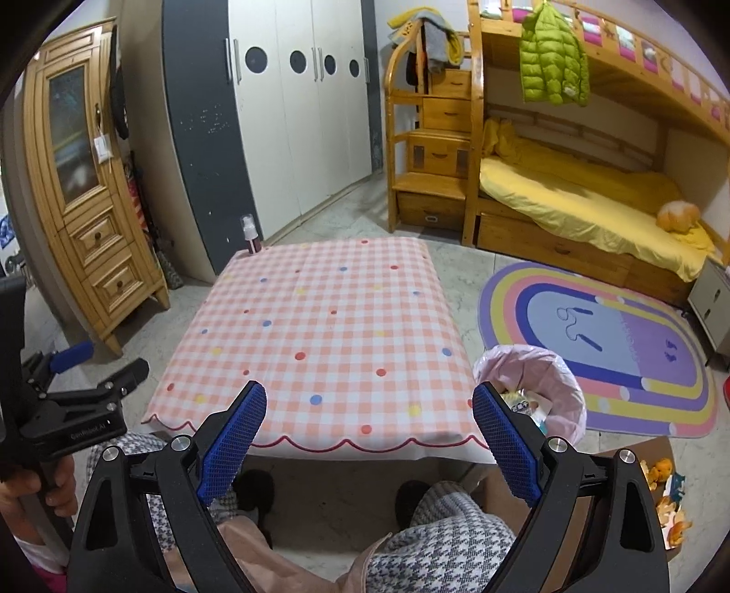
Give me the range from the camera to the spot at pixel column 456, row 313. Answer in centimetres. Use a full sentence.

Measured from the camera, the spot at pixel column 456, row 313 is 105.9 centimetres away.

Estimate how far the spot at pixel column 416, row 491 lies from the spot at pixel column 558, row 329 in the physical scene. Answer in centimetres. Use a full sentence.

The vector from the spot at pixel column 558, row 329 to the spot at pixel column 416, row 491 has a length of 83.3 centimetres.

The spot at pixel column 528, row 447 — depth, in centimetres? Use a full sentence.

The depth of the spot at pixel column 528, row 447 is 6.9 centimetres.

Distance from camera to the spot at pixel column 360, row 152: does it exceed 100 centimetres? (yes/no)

yes

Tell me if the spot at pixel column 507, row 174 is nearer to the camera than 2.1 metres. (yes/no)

yes

